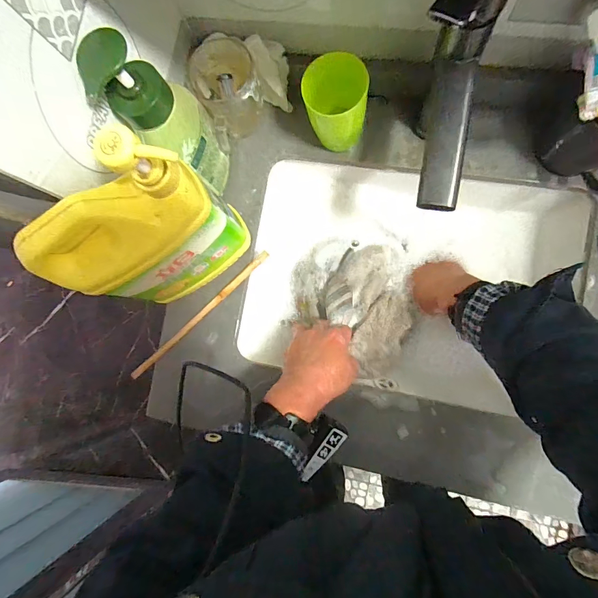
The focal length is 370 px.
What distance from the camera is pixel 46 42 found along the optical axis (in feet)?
0.888

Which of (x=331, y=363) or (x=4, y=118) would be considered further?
(x=331, y=363)

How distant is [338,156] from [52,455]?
4.687 ft

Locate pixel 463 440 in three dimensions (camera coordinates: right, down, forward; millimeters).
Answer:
(190, 163, 422)

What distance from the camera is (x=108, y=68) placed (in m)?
0.293

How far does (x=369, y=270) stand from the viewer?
1.711 ft

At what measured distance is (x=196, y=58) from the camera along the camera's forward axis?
0.440 m

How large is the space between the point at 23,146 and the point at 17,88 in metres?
0.039

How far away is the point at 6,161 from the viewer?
10.37 inches

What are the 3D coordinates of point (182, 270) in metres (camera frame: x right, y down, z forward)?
(-0.123, -0.031, 0.386)

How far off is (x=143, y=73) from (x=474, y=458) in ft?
1.691

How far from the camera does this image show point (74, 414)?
4.166 ft

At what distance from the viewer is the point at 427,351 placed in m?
0.502

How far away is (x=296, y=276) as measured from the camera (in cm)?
51.6

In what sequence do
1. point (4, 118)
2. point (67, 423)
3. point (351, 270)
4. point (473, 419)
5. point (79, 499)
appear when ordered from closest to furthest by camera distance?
point (4, 118) < point (473, 419) < point (351, 270) < point (79, 499) < point (67, 423)

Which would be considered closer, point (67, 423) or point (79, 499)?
point (79, 499)

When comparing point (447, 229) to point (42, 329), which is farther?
point (42, 329)

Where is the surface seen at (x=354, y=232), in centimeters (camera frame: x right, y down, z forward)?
(8.2, -9.8, 53.6)

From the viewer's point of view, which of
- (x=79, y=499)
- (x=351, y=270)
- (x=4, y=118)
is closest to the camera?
(x=4, y=118)

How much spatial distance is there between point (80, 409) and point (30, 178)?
1.225 meters

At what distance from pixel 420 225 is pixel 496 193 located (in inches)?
4.17

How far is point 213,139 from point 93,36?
0.487 ft

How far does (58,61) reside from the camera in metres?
0.284
